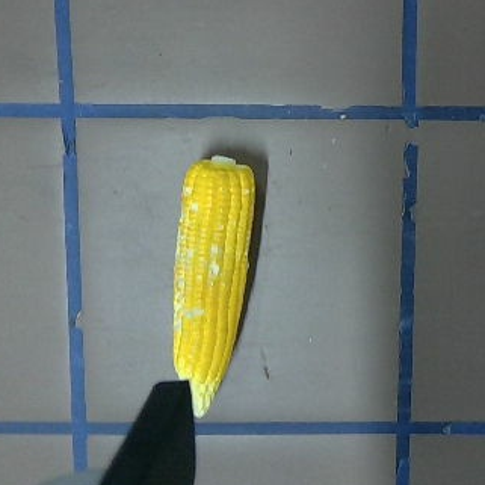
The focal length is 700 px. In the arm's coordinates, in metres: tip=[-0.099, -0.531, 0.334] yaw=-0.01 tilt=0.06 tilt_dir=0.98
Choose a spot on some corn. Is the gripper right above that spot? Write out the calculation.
Corn: at (219, 186)
Going straight down, the gripper lands at: (353, 194)
Error right in the picture: about -0.087 m
Error up in the picture: about 0.013 m
Picture right, in the arm's axes = (cos(yaw), sin(yaw)) = (cos(-0.01), sin(-0.01)) = (1.000, -0.010)
Picture up, in the arm's axes = (-sin(yaw), cos(yaw)) = (0.010, 1.000)
Move = error right * picture right + error up * picture up = -0.087 * (1.000, -0.010) + 0.013 * (0.010, 1.000) = (-0.087, 0.014) m
Goal = tip + move = (-0.099, -0.531) + (-0.087, 0.014) = (-0.186, -0.517) m
Distance to move = sqrt((-0.087)^2 + 0.014^2) = 0.088 m
Lined up (within 0.02 m)? 0.088 >= 0.02, so no
